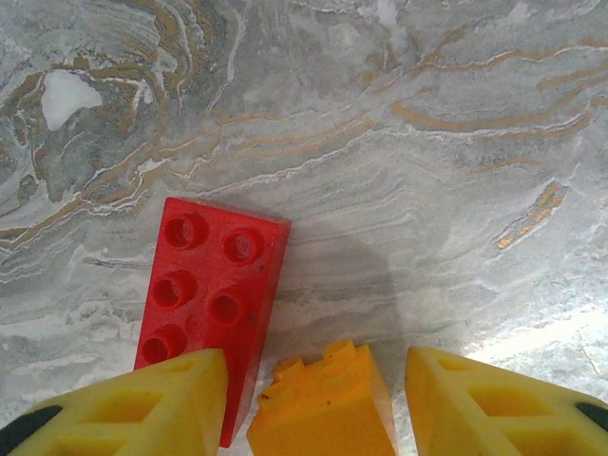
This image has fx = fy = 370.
To avoid the red brick at pixel (214,294), the gripper should sidestep right.
To reach the red brick at pixel (214,294), the orange brick at pixel (323,404) would have to move horizontally in the image, toward the left.
In this shot, the vertical image direction of the orange brick at pixel (323,404) with respect to the red brick at pixel (214,294) is down.
